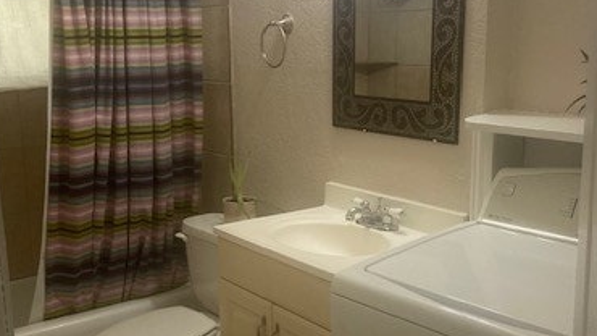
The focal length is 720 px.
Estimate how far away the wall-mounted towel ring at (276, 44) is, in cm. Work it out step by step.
Edges: (287, 13), (271, 68)
Physical size ~ 20.8 cm
Apparent size = sqrt((287 - 271)**2 + (68 - 13)**2) = 57 px
Distance = focal length * physical size / apparent size = 720 * 20.8 / 57 = 262.7 cm
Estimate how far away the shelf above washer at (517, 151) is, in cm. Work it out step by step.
Edges: (469, 165), (580, 165)
Physical size ~ 28.8 cm
Apparent size = 580 - 469 = 111 px
Distance = focal length * physical size / apparent size = 720 * 28.8 / 111 = 186.8 cm
